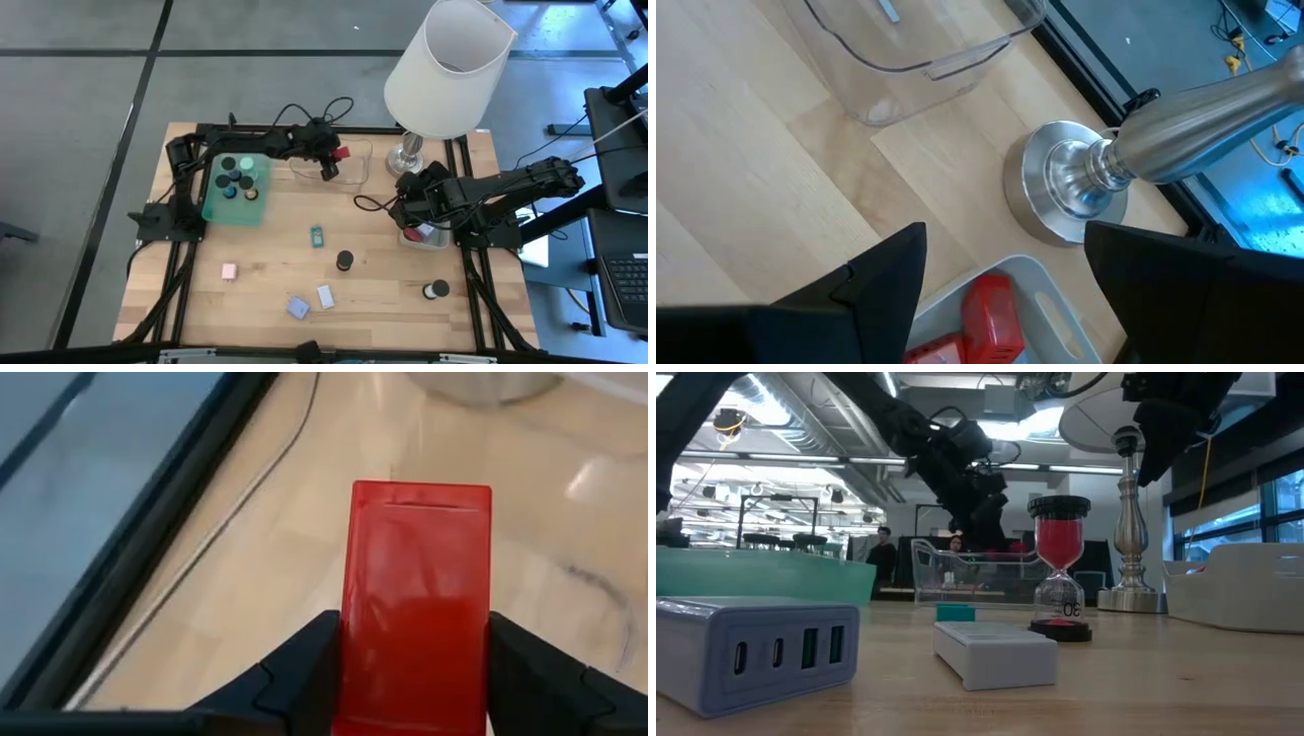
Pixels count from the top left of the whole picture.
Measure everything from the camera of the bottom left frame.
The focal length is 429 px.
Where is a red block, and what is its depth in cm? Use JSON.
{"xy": [416, 628], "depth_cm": 9.7}
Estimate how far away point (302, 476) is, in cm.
24.7
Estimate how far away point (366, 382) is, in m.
0.28
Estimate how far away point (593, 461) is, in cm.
24.0
